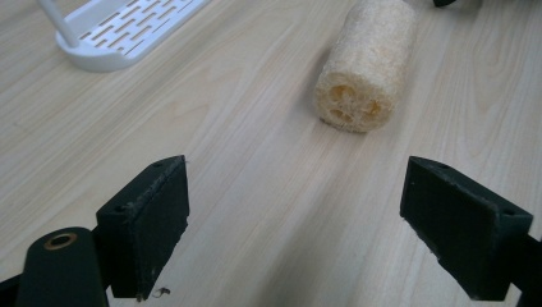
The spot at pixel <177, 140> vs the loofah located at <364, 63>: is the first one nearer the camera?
nope
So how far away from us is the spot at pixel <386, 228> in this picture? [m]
0.15 metres
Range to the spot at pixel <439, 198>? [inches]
3 inches
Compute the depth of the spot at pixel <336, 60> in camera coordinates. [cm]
15 centimetres
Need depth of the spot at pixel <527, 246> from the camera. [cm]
6 centimetres
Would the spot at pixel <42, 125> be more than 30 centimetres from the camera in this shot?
nope
